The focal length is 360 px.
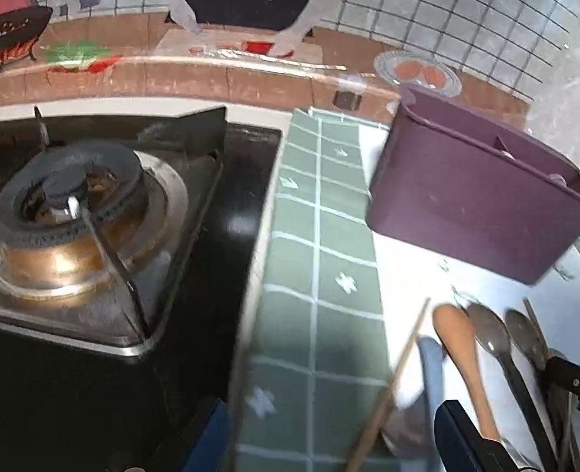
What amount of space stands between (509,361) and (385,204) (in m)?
0.150

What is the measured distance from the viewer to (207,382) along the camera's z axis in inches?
6.59

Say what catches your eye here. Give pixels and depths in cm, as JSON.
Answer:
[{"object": "gas burner", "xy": [70, 221], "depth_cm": 19.5}, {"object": "holder", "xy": [476, 203], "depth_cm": 24.5}]

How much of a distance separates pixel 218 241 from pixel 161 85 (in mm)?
302

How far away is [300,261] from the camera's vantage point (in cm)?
24.1

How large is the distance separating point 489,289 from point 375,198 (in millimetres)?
122

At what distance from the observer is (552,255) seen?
25.4cm

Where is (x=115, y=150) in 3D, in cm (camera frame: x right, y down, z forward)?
(-13.7, -7.2, 25.8)

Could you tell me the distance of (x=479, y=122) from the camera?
0.893ft

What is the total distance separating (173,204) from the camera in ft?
0.851

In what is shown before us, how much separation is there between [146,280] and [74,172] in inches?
4.13

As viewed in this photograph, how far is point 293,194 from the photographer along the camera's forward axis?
0.974 feet

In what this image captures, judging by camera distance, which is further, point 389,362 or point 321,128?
point 321,128

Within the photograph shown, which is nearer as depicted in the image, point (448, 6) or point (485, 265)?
point (485, 265)

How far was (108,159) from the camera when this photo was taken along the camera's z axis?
0.250 metres

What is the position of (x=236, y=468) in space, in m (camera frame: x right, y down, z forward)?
(-0.027, 0.102, 0.136)

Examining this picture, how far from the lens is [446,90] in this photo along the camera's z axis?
41.8cm

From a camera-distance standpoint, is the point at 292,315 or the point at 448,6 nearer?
the point at 292,315
